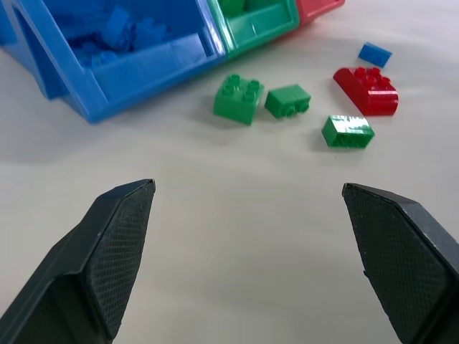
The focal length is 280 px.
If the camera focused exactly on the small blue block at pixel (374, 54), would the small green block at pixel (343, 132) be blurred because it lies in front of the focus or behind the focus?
in front of the focus
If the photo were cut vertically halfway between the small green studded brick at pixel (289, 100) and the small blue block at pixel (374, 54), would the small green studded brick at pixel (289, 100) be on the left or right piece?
left
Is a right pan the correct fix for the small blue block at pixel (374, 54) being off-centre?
yes
